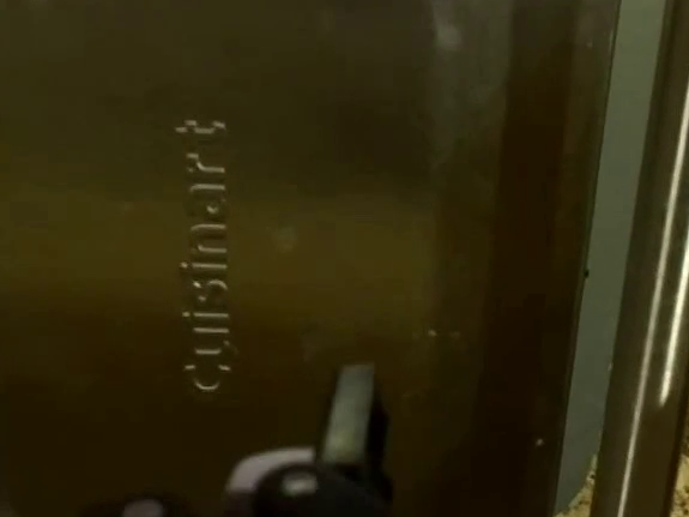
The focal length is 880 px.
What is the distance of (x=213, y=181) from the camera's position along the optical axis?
0.241m

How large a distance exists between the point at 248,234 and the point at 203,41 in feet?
0.165

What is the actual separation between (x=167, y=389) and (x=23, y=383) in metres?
0.042

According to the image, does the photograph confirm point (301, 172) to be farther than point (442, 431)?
No

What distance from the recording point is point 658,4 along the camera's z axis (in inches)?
10.36

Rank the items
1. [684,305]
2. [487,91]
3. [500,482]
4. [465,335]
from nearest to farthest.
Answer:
[684,305] < [487,91] < [465,335] < [500,482]

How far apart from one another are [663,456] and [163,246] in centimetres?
14.2

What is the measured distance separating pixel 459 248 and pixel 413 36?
0.191 ft

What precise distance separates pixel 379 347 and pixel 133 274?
70 millimetres

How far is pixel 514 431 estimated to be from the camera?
27.3cm

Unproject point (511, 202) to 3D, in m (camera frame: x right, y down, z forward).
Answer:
(0.047, -0.016, 0.245)

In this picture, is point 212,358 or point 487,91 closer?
point 487,91

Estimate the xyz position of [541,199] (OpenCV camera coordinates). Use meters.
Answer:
(0.056, -0.017, 0.248)

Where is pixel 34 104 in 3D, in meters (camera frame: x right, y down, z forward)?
(-0.077, -0.038, 0.238)

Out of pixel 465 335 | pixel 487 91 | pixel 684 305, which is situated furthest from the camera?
pixel 465 335

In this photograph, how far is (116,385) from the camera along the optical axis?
261 millimetres

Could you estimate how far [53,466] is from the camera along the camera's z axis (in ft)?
0.897

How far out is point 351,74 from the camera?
0.233 m

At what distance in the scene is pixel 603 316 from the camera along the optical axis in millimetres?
286

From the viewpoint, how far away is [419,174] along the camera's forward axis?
240mm

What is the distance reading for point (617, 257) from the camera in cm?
28.1

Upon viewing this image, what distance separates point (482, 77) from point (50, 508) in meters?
0.183
